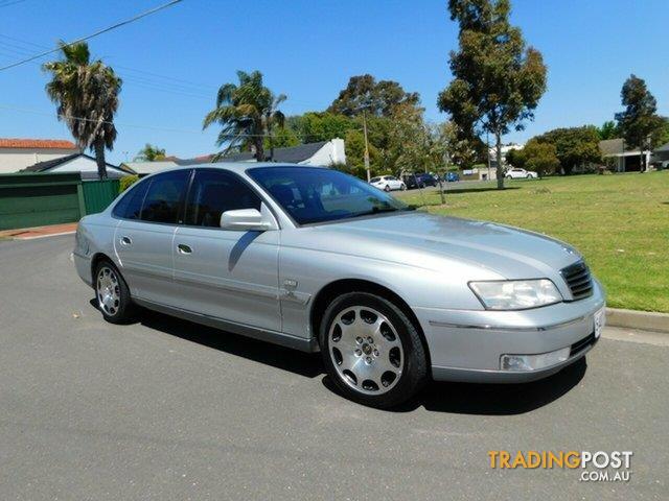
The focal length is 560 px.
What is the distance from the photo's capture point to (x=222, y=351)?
482 cm

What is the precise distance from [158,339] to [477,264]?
3266mm

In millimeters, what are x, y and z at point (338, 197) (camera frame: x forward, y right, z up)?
(4566, 30, 433)

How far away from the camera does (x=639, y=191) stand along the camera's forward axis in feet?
73.5

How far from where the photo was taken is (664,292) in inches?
215

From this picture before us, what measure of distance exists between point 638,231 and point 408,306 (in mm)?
8215

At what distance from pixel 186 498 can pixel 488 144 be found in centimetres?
3344

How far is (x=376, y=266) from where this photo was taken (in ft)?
11.1

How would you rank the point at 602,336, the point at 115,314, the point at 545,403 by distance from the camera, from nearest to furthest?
the point at 545,403
the point at 602,336
the point at 115,314

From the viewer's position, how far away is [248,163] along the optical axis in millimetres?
4840

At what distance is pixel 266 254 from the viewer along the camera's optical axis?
3953 millimetres

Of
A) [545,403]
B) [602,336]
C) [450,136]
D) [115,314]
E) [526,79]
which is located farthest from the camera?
[526,79]

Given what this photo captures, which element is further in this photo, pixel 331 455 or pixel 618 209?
pixel 618 209

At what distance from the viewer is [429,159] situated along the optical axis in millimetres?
21594

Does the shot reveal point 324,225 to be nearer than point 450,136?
Yes

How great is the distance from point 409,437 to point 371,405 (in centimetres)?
43

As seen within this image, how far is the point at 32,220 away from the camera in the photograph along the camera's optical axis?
77.3 ft

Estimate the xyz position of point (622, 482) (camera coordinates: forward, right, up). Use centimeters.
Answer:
(267, 138, -112)

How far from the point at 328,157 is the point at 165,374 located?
178 feet

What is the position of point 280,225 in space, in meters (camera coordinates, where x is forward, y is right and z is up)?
(3.98, -0.39, 0.18)

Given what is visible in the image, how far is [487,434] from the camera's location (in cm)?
317

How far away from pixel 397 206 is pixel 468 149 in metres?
27.7

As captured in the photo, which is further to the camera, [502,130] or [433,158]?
[502,130]
